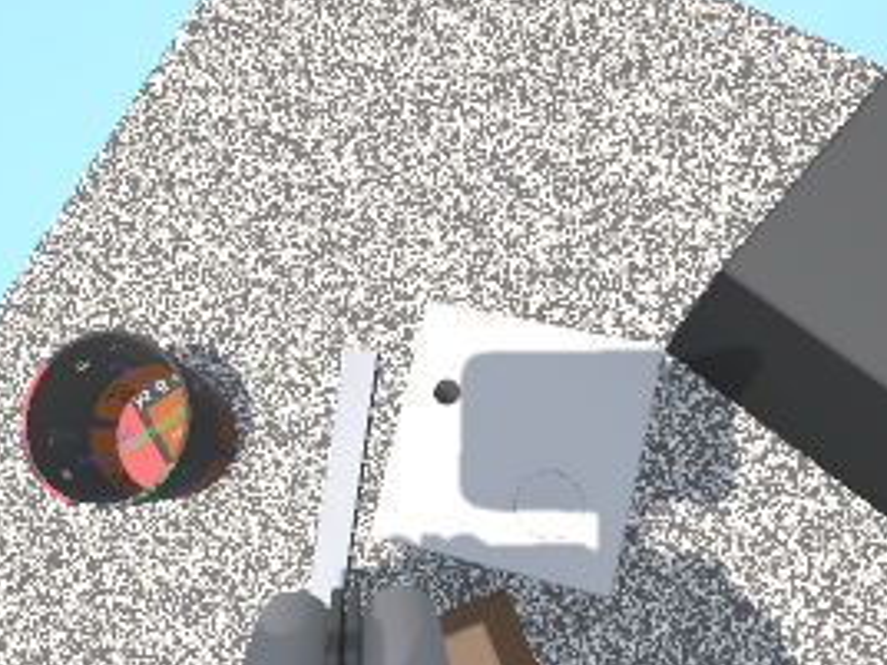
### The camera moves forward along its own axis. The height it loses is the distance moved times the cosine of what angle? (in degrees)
15

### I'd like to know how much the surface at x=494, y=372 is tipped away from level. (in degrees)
0

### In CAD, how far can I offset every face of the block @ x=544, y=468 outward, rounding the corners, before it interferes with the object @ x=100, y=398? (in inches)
2

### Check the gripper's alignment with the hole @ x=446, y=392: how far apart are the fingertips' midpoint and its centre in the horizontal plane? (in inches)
2

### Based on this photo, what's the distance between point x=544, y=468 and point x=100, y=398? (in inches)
6

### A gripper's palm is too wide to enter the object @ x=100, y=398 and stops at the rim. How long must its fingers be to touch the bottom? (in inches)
2

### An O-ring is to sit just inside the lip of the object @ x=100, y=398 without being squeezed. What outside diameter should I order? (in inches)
2

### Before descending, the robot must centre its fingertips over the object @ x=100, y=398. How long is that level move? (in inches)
4

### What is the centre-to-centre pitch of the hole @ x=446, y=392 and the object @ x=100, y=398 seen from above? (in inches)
4

